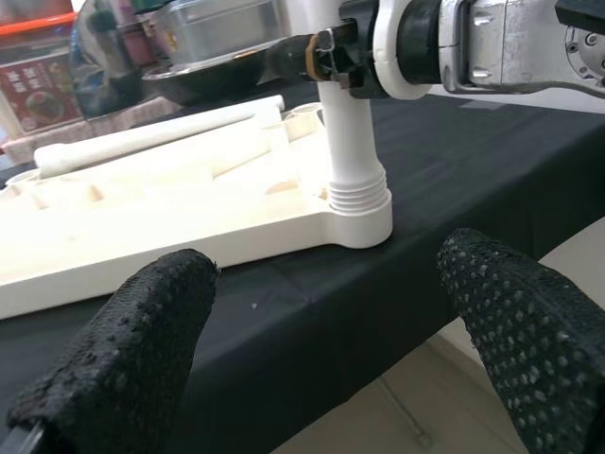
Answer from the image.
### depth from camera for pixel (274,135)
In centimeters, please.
52.7 cm

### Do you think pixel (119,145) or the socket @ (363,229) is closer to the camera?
the socket @ (363,229)

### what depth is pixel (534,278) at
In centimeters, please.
7.2 cm

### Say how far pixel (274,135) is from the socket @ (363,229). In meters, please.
0.272 m

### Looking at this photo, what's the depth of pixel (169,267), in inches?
3.2 in

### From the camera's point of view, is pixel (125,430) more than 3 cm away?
yes

